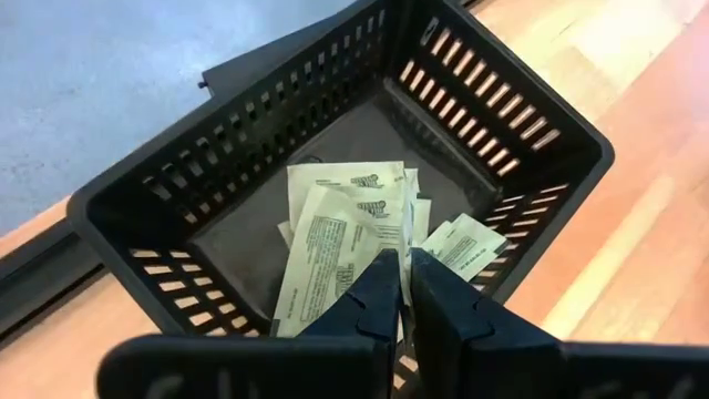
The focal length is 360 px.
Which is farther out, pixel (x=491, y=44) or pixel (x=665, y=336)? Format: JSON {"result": "pixel (x=665, y=336)"}
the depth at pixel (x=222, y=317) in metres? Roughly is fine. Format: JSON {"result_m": 0.12}
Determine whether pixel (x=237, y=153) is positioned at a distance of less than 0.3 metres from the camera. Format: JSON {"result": true}
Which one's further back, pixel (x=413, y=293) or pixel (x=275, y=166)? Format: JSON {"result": "pixel (x=275, y=166)"}
